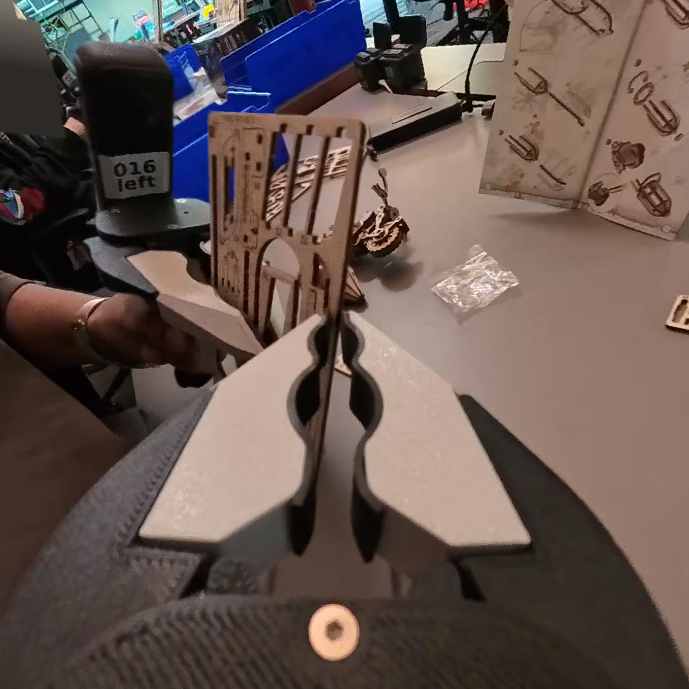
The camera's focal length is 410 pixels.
1. Given 20 centimetres, is the plastic bag @ [474, 282] nearer the camera than that? (Y/N)
N
2. Which sits closer to the camera, the small finished motorbike @ [379, 227] or the spot at [379, 569], in this frame?
spot at [379, 569]
3. What's the difference between how far the spot at [116, 377] is and how far the spot at [95, 260] is from the camera (centimetres)?
40.1
